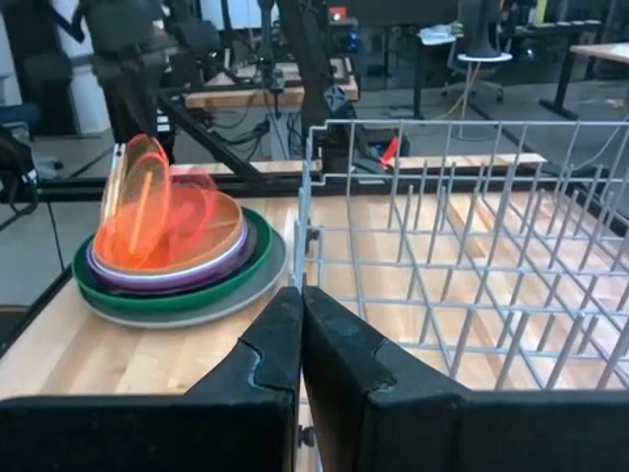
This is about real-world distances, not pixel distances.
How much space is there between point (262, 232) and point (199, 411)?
0.525 m

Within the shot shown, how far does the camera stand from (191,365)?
401 mm

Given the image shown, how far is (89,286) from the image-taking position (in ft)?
1.483

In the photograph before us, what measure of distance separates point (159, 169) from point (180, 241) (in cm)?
9.0

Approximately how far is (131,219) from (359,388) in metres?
0.510

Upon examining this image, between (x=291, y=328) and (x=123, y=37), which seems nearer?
(x=291, y=328)

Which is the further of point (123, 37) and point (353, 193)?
point (353, 193)

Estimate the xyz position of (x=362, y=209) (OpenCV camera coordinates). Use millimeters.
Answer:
(75, -44, 699)

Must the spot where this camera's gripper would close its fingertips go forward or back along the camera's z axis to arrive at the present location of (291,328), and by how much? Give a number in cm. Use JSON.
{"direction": "back", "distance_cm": 2.9}

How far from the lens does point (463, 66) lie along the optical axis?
3737 mm

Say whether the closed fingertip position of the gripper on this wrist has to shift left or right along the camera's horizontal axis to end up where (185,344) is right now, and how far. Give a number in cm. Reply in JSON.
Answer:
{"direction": "left", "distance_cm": 13.2}

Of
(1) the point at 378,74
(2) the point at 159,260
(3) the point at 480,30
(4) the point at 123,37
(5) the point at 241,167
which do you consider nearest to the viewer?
(4) the point at 123,37

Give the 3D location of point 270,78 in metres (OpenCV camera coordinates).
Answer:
(-0.217, -0.770, 2.062)

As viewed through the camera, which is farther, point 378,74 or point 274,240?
point 378,74

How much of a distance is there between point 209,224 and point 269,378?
0.480 meters

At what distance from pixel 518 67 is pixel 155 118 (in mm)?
5263

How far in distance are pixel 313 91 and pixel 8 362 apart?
520mm

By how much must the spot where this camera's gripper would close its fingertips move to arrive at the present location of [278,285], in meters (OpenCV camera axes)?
(-0.044, 0.041, 0.404)

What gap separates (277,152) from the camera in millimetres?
2066

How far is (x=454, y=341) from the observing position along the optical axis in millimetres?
428

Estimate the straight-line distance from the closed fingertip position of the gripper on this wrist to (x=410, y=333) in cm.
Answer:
35.3

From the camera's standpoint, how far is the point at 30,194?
764 mm

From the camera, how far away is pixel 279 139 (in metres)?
2.032

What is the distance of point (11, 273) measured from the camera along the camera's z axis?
2082 mm

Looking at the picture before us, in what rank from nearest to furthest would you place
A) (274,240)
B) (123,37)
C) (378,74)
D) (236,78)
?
(123,37) < (274,240) < (236,78) < (378,74)

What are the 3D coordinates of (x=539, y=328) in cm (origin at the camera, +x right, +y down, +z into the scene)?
(21.8, 9.0, 43.8)

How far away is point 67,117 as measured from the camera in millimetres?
3954
